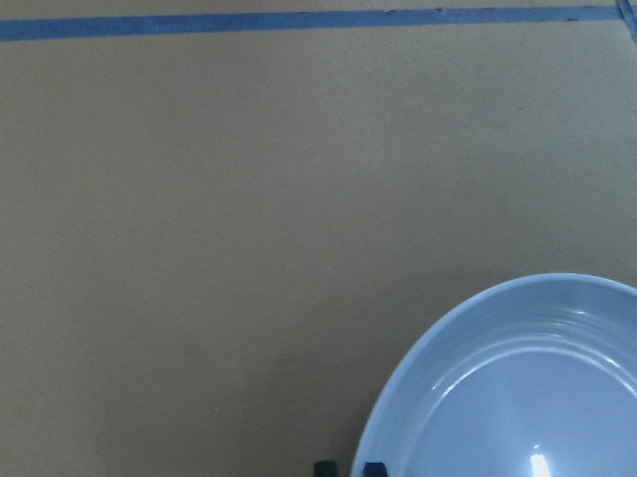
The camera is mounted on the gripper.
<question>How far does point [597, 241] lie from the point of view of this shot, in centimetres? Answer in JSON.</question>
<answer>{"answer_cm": 23}</answer>
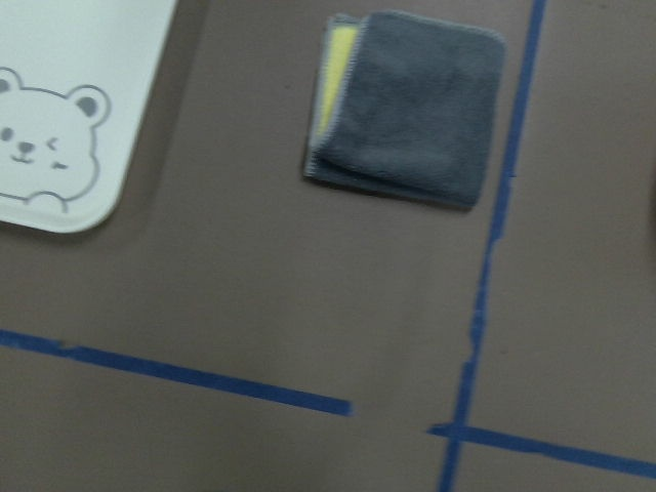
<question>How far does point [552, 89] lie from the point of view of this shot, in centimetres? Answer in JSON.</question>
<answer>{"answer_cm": 35}</answer>
